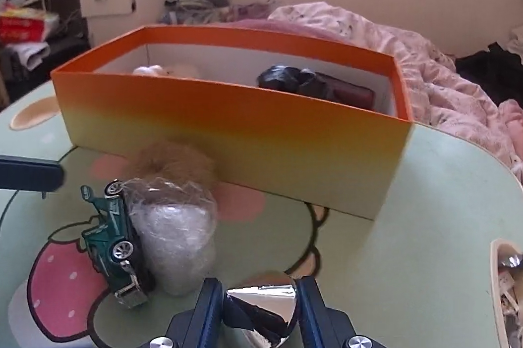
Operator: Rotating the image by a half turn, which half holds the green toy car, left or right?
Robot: Right
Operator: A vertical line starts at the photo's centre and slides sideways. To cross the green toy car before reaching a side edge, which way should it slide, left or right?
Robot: Left
